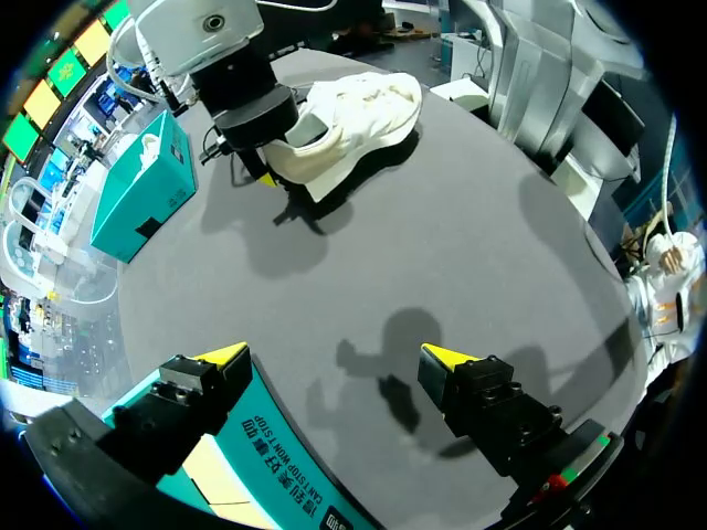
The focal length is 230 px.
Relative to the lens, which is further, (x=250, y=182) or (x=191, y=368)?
(x=250, y=182)

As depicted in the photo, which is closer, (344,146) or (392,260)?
(344,146)

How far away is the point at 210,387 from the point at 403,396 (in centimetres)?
25.0

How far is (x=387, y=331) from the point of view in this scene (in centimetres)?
27.9

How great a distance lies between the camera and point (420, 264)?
30.0 centimetres

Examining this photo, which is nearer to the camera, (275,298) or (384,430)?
(384,430)

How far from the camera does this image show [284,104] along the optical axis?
14.5 cm

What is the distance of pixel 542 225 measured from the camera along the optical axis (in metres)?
0.281

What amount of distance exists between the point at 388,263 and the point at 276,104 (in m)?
0.233

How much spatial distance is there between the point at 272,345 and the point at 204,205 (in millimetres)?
329

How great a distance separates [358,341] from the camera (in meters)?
0.281

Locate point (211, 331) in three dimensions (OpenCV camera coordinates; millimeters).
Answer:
(-215, 108, 320)

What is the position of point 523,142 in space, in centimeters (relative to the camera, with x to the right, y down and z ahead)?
(57.8, -39.6, 52.0)

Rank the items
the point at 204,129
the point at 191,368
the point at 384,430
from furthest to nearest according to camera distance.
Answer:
the point at 204,129, the point at 384,430, the point at 191,368

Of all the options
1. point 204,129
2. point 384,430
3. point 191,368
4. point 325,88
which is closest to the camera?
point 191,368

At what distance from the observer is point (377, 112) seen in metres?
0.277

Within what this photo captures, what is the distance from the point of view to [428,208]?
0.327 metres

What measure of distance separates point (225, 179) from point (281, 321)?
13.28 inches

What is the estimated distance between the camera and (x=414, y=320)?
0.278m

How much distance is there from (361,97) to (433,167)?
0.545ft

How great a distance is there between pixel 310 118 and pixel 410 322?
0.297 metres

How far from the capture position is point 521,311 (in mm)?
250

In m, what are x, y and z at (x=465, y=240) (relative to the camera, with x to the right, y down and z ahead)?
(0.169, -0.034, 0.300)
